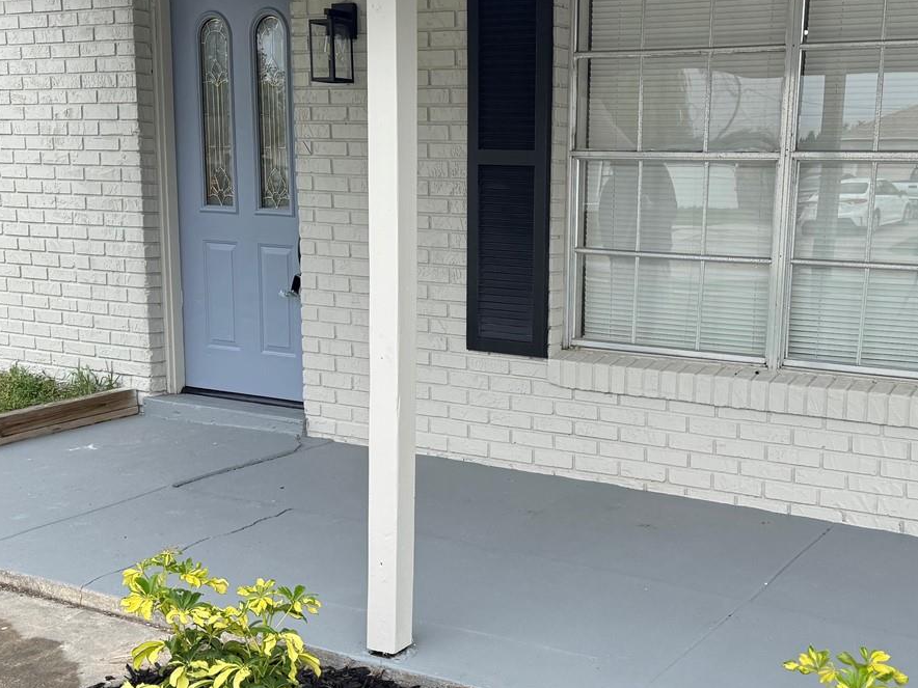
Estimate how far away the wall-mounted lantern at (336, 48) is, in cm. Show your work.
Edges: (336, 2), (333, 85)
Actual size ≈ 35.4 cm
Size in pixels = sqrt((336 - 333)^2 + (85 - 2)^2) = 83 px
Focal length ≈ 1150 px
Depth = focal length * actual size / size in pixels = 1150 * 35.4 / 83 = 490.5 cm
